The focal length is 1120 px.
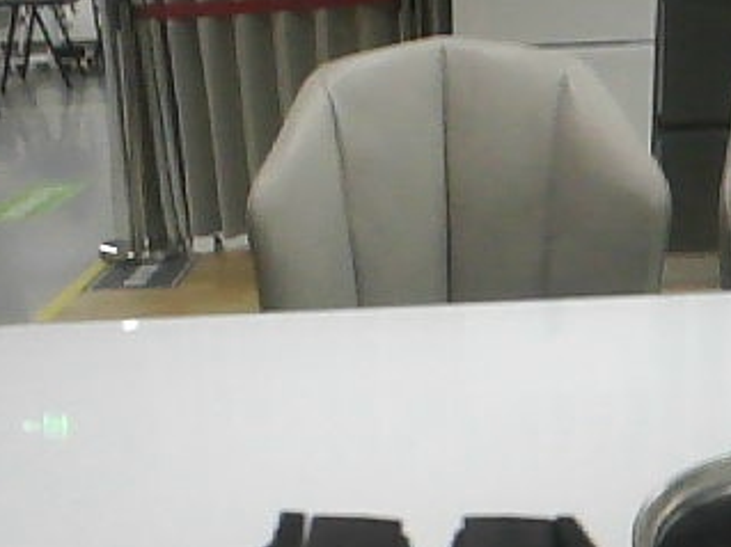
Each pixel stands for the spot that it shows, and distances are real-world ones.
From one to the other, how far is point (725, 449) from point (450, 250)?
30.80 inches

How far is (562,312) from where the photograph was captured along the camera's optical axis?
863 mm

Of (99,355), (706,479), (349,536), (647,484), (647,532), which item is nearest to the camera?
(349,536)

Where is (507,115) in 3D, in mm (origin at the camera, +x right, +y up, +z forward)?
(171, 190, 1352)

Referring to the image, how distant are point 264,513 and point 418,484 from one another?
3.31 inches

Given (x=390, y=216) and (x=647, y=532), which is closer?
(x=647, y=532)

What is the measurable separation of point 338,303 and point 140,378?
56.5cm

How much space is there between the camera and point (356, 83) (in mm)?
1356

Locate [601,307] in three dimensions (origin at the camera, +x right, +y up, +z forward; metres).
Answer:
(0.185, -0.027, 0.869)

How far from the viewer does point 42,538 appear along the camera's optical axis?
1.854 ft

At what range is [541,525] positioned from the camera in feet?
0.37

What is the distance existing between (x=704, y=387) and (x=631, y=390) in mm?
47

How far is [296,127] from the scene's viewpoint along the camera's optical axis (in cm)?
131.8

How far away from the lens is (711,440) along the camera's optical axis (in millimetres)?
630

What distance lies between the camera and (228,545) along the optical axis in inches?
21.52

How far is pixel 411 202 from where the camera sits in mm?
1365

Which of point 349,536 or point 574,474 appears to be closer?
point 349,536

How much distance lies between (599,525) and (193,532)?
0.661ft

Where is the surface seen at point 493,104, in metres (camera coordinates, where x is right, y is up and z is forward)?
(0.155, 0.204, 1.359)

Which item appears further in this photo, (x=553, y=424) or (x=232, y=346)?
(x=232, y=346)

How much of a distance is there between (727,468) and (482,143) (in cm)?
98.9

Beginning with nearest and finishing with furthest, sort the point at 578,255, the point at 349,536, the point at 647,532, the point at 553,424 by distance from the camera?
the point at 349,536 < the point at 647,532 < the point at 553,424 < the point at 578,255

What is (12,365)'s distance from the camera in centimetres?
81.3
